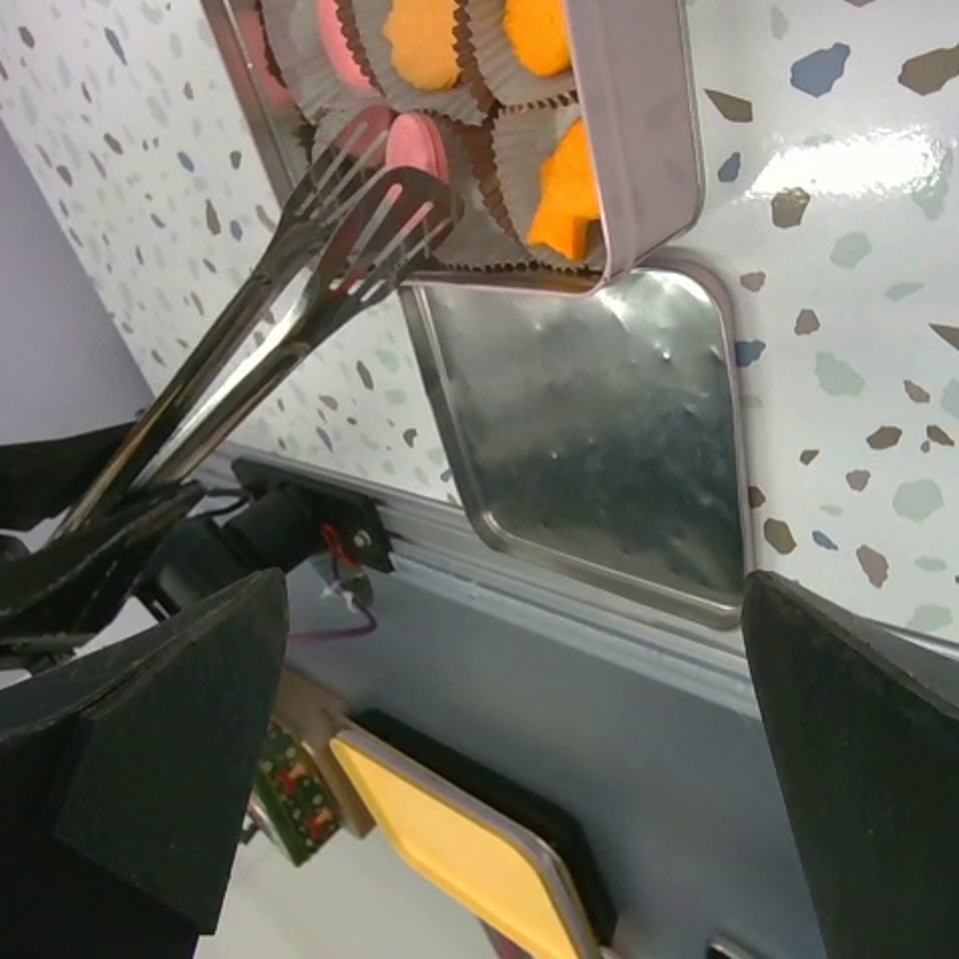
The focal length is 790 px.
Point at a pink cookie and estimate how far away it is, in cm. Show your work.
Location: (421, 145)
Opposite edges: (415, 167), (427, 116)
Span in the image = √((427 - 415)² + (167 - 116)²) = 52 px
True span ≈ 1.8 cm
Distance from the camera = focal length × true span / span in the image = 790 × 1.8 / 52 = 27.3 cm
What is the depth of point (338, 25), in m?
0.328
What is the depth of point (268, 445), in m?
0.658
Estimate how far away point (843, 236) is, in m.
0.257
